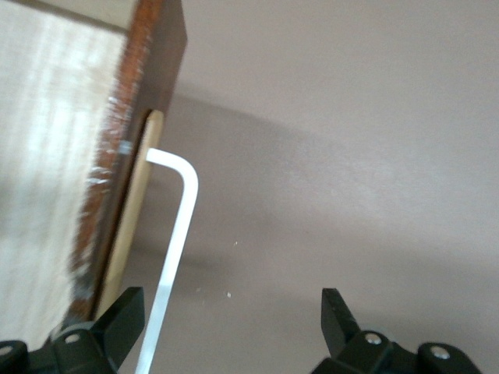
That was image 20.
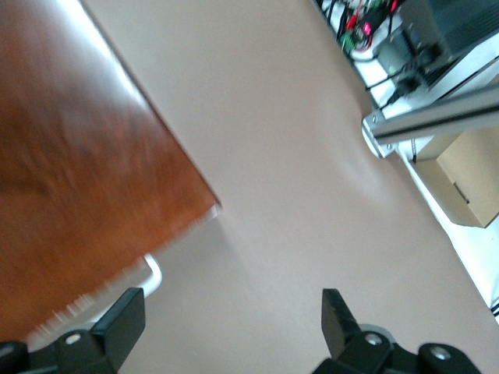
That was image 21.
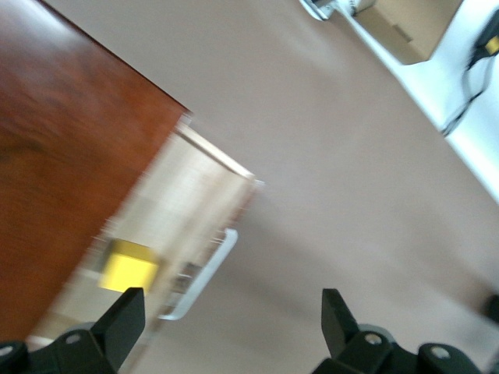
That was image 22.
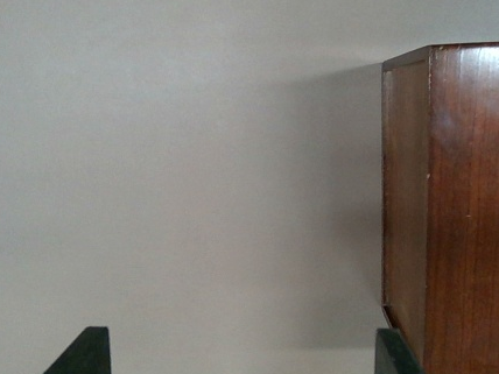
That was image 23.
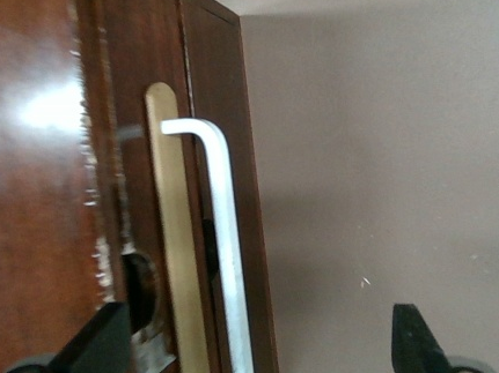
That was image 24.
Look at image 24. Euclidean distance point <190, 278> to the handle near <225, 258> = 1 inch
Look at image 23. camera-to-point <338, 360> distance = 26 inches
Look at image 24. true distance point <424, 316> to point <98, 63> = 12 inches
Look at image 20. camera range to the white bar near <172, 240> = 6 inches
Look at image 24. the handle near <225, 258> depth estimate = 10 inches
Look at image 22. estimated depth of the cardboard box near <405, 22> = 24 inches
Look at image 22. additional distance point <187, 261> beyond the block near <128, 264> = 3 inches
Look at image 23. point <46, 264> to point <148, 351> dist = 8 inches
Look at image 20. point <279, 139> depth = 13 inches
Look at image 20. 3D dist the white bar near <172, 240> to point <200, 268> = 7 inches
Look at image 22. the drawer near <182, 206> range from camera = 22 inches
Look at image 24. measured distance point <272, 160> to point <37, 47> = 9 inches
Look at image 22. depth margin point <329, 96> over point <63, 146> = 13 inches
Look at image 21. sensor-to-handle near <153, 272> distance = 19 inches
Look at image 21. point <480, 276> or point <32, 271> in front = point <32, 271>
